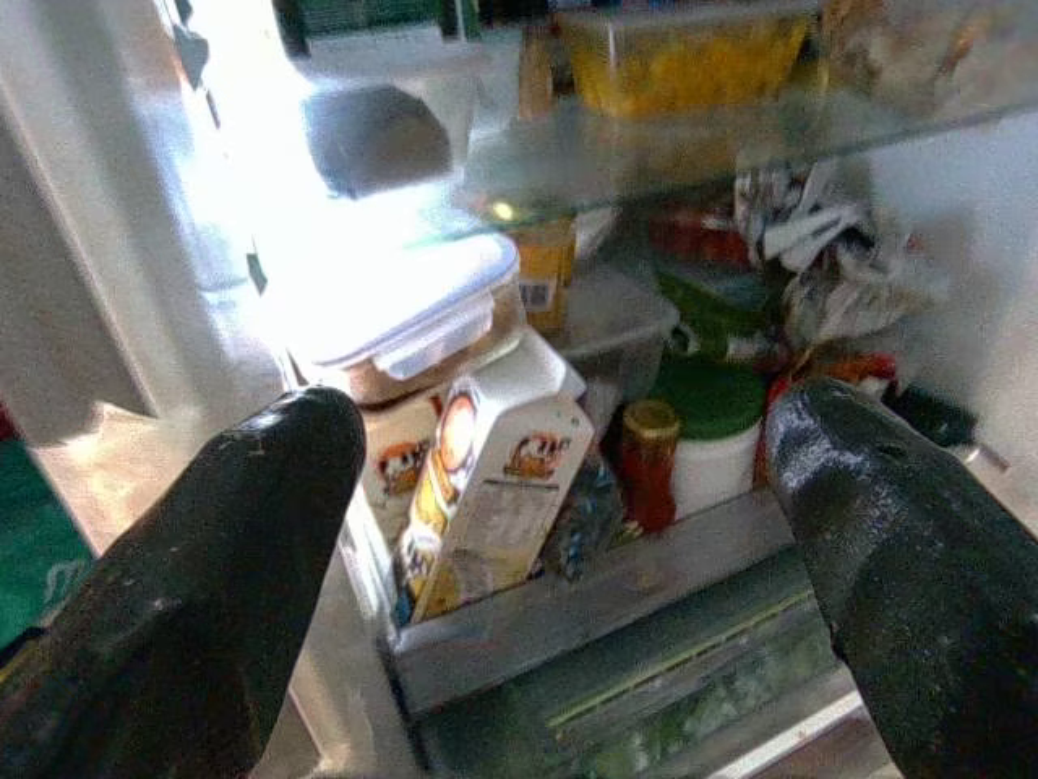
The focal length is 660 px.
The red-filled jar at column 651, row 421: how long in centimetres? 9.6 cm
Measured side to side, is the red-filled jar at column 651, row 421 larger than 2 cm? yes
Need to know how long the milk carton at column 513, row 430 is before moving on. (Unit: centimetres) 18.9 cm
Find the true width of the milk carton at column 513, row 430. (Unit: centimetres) 9.6 cm
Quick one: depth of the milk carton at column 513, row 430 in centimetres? 39.6 cm
